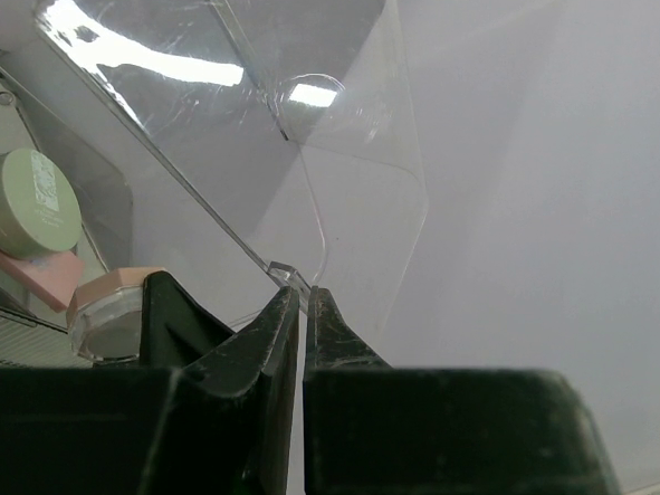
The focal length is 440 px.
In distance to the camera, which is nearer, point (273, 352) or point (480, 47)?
point (273, 352)

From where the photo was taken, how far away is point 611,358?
69.2 cm

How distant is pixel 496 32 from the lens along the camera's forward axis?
593 mm

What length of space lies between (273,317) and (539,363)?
0.699 m

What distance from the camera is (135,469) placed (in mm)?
30

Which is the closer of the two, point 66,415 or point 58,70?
point 66,415

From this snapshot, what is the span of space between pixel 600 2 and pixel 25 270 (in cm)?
72.6

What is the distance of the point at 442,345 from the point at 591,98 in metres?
0.414

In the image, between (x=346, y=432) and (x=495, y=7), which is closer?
(x=346, y=432)

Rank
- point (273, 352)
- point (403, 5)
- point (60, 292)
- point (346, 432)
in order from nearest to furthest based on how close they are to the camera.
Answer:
point (346, 432)
point (273, 352)
point (60, 292)
point (403, 5)

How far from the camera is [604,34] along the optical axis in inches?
23.48

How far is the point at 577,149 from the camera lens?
627mm

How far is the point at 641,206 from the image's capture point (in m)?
0.643

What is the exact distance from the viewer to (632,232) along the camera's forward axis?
25.63 inches

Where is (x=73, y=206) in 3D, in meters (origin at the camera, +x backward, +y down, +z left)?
(-0.321, -0.031, 0.192)

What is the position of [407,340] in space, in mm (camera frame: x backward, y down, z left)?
(-687, 144, -120)

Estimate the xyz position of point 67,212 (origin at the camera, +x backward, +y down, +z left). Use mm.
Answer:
(-312, -25, 191)

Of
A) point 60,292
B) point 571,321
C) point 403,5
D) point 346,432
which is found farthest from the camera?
point 571,321

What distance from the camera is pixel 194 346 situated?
226 mm

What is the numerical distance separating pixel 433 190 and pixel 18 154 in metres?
0.501

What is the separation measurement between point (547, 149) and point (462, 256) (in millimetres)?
192

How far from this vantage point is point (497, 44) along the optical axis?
596 mm

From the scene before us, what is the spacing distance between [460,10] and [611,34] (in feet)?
0.686
